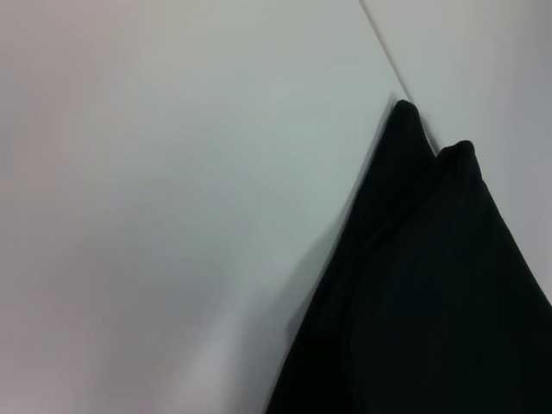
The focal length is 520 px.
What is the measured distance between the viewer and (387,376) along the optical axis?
221 millimetres

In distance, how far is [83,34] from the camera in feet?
0.505

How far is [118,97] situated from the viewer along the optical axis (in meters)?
0.160

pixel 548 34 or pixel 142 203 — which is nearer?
pixel 142 203

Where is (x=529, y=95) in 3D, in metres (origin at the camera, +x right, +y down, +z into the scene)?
(0.240, -0.106, 0.492)

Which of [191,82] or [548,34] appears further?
[548,34]

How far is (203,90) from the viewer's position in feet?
0.611

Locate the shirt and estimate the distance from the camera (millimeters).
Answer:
(431, 294), 257 millimeters

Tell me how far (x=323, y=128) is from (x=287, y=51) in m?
0.038

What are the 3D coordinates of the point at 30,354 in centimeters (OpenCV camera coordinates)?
(-5.9, 3.6, 13.1)

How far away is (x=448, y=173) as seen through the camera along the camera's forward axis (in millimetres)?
283

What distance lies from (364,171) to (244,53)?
0.290 ft

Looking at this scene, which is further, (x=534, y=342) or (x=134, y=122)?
(x=534, y=342)

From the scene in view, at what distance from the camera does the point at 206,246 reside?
0.178 metres

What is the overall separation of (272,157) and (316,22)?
0.256ft

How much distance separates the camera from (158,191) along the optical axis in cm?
16.6

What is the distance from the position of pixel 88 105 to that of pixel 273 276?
0.299 ft

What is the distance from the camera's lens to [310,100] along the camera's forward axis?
0.771 ft
